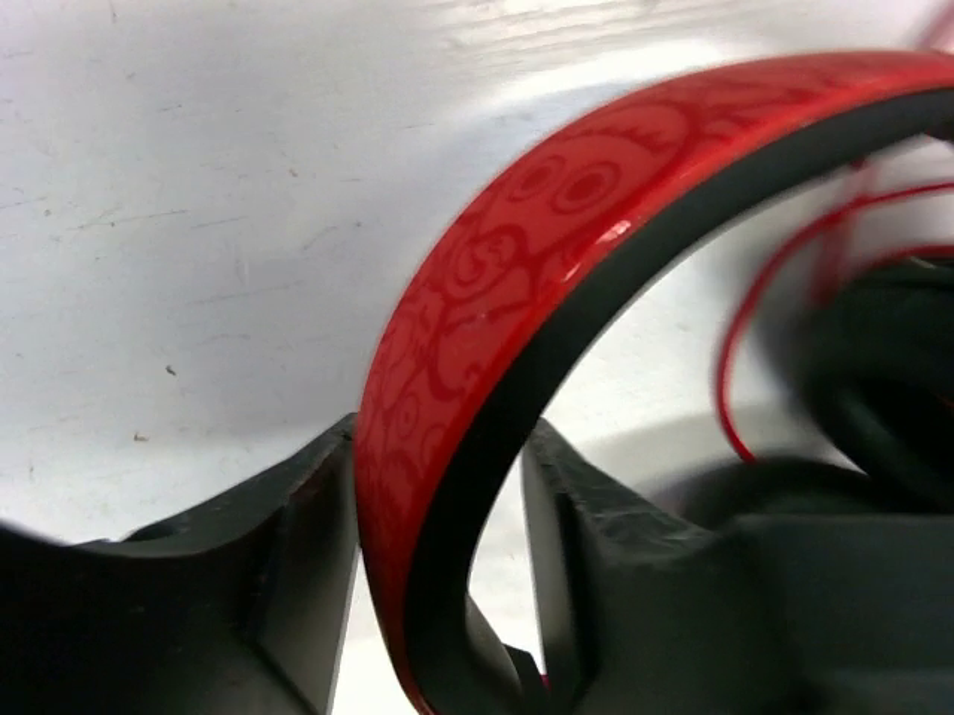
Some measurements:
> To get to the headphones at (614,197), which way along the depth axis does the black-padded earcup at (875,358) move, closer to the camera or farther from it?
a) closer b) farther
a
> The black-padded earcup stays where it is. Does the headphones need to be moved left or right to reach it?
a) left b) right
b
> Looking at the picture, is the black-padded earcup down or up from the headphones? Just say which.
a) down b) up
a
